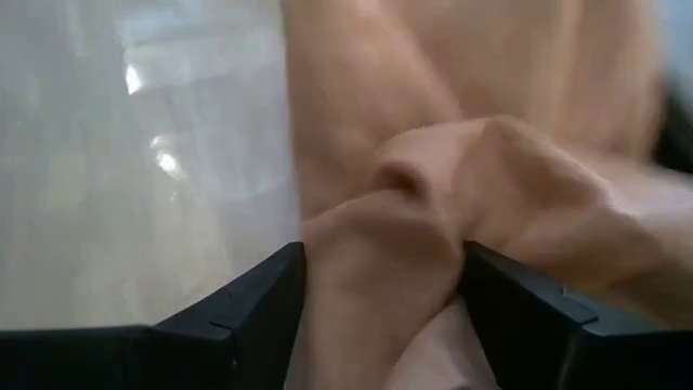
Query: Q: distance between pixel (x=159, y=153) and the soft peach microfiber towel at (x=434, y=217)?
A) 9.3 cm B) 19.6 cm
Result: A
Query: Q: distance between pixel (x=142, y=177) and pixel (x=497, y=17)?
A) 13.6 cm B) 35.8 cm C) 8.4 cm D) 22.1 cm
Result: A
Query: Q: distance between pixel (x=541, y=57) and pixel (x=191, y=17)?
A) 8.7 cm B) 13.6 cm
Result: B
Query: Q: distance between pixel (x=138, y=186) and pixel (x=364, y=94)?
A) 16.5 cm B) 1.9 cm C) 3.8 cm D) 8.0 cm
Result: D
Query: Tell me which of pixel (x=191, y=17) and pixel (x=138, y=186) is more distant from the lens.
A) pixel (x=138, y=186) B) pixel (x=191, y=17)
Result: B
